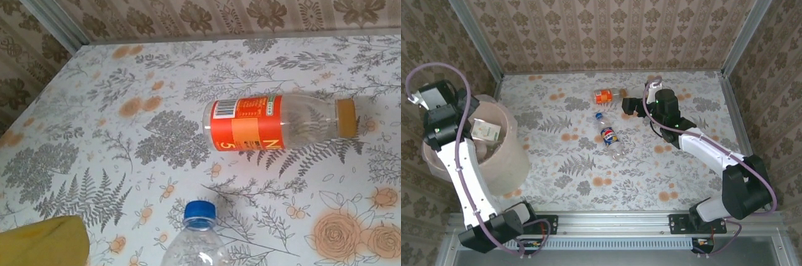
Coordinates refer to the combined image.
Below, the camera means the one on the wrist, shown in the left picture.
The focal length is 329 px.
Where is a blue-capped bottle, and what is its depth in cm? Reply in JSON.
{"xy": [194, 263], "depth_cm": 28.7}
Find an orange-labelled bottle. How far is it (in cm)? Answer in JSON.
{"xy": [268, 123], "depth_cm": 33.2}
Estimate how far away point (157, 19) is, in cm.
63.4
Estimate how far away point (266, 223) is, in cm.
32.0
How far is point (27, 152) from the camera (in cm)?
54.1
